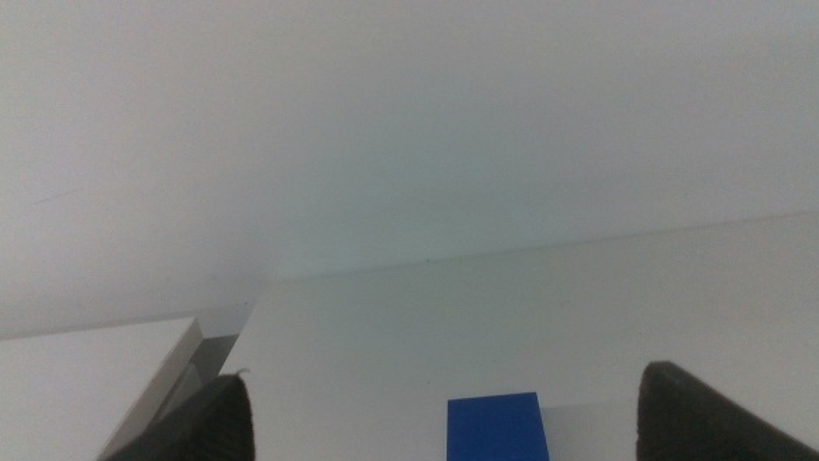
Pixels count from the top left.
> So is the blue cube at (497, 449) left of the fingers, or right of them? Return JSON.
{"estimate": "right"}
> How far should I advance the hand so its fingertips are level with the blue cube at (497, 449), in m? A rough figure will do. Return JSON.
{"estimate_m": 0.16}
